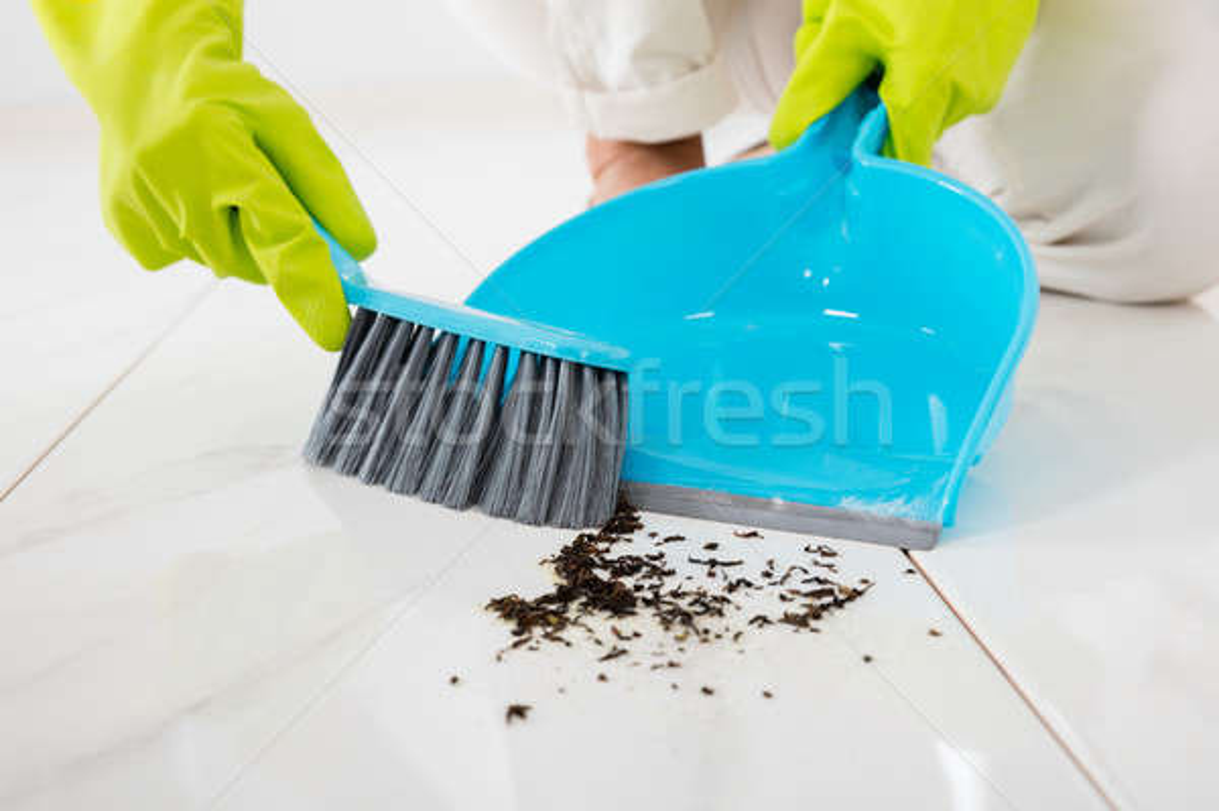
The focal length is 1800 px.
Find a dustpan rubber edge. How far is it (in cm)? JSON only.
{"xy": [781, 515], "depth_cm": 68.0}
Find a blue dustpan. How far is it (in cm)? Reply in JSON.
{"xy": [797, 330], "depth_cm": 81.2}
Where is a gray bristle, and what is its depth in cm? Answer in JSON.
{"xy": [472, 423], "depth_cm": 72.4}
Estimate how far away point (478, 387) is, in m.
0.73
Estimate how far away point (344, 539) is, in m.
0.69
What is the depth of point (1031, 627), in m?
0.63
